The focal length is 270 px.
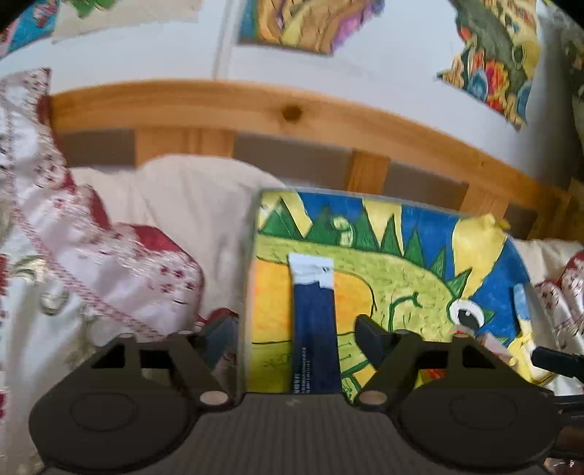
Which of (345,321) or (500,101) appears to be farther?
(500,101)

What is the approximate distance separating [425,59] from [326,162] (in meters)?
0.236

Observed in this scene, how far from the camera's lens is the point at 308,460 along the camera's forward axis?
1.50 inches

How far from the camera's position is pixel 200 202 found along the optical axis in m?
0.247

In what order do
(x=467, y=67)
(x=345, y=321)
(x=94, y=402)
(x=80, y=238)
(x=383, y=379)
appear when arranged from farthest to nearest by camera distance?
1. (x=467, y=67)
2. (x=345, y=321)
3. (x=80, y=238)
4. (x=383, y=379)
5. (x=94, y=402)

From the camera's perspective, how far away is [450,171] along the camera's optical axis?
316mm

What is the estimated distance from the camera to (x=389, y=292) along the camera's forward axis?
26.1 cm

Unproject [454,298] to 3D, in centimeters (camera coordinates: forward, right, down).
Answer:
(26.7, 18.3, 5.1)

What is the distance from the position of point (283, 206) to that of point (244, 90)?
5.39 inches

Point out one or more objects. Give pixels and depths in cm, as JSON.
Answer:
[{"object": "metal tray", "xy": [246, 292], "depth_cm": 21.6}, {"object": "bed among cream pillows", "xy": [183, 204], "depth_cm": 23.6}]

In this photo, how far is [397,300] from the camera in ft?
0.839

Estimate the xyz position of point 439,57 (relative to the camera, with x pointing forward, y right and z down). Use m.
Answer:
(0.283, 0.220, -0.296)

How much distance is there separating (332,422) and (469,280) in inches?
12.67

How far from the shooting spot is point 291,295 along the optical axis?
0.240m

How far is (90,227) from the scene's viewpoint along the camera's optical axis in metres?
0.170

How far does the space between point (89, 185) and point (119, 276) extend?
0.105 m

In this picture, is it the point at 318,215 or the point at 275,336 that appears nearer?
the point at 275,336

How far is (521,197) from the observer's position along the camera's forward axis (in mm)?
349
